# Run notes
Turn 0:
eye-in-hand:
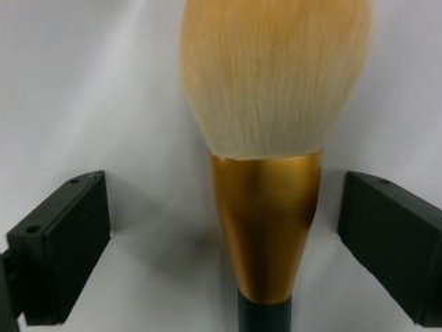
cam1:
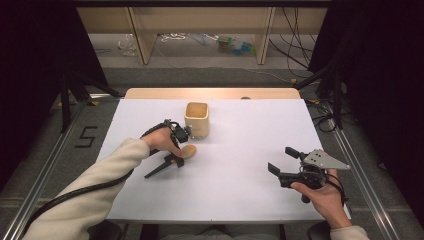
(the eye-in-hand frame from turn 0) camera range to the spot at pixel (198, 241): 10.3 cm
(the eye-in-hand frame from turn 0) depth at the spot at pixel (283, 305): 8.5 cm
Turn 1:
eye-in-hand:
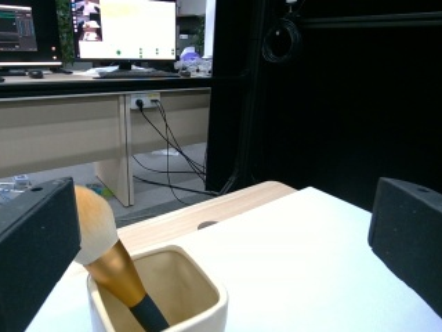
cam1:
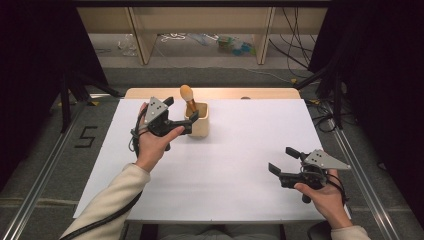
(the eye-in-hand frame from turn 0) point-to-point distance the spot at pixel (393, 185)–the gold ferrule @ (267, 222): 3.5 cm
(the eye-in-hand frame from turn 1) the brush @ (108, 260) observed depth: 19.8 cm
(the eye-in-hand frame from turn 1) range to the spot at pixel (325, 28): 119.7 cm
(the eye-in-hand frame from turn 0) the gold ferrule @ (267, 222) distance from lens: 7.3 cm
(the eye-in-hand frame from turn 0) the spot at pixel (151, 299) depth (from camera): 10.8 cm
